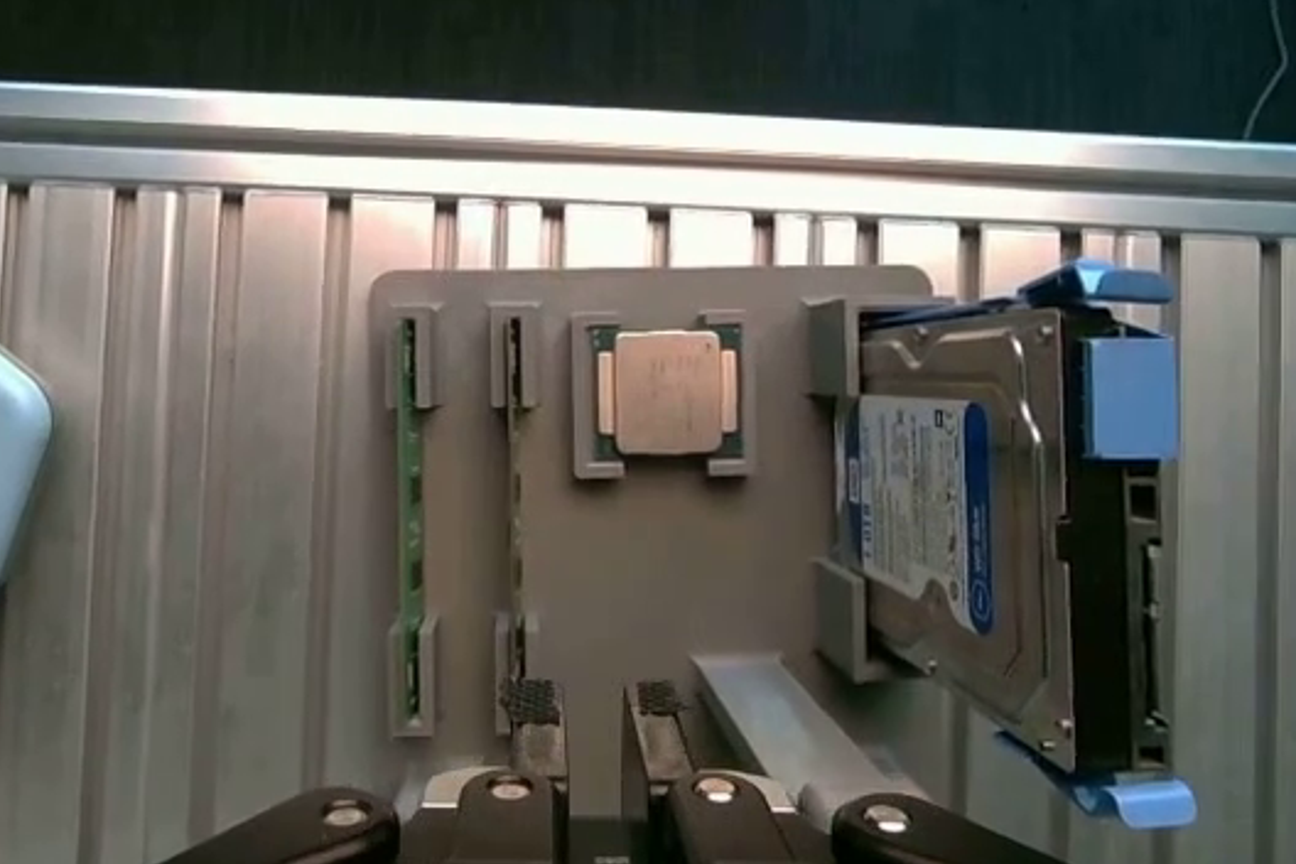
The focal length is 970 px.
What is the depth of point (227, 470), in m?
0.354
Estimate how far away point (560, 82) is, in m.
1.213
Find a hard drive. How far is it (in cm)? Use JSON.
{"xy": [1000, 457], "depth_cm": 23.2}
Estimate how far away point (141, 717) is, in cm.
34.7
